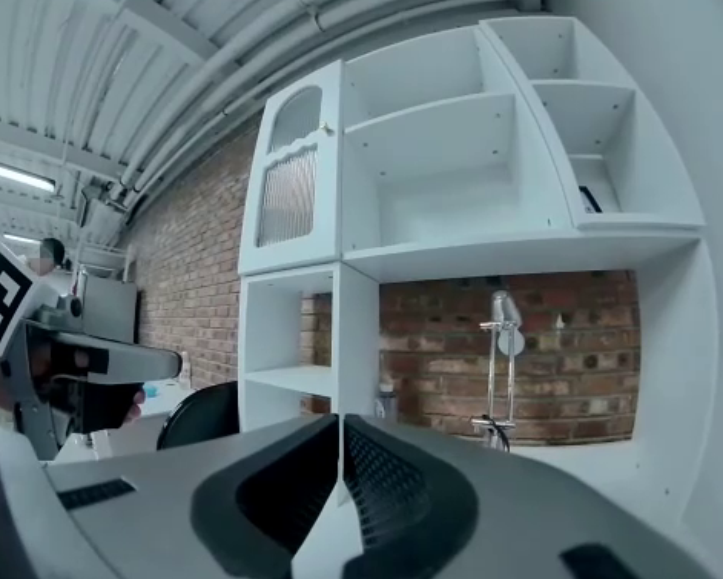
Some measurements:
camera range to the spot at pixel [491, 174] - 55.3 cm
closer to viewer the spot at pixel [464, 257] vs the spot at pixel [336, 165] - The spot at pixel [464, 257]
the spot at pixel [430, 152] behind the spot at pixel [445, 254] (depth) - 15.6 cm
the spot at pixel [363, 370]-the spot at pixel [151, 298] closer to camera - The spot at pixel [363, 370]
